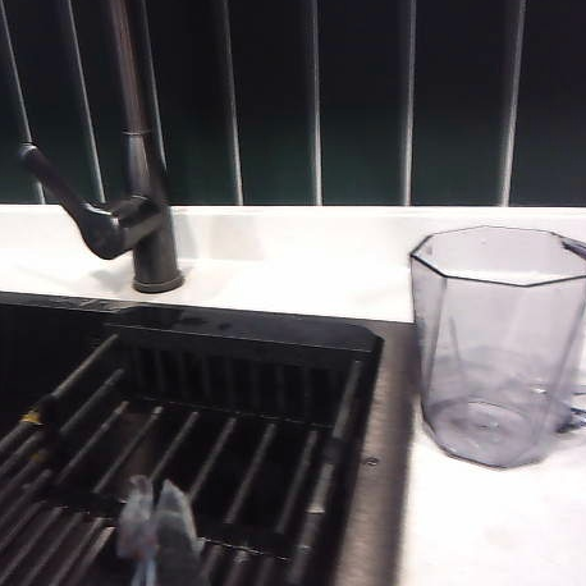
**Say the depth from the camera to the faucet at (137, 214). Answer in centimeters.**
Around 48.2 centimeters

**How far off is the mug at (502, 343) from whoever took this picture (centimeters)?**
Around 25.1 centimeters

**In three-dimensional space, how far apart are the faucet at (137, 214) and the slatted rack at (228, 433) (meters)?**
Around 0.190 meters

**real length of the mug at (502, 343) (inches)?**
Around 4.7 inches

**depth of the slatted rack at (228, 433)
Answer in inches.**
Around 17.2 inches

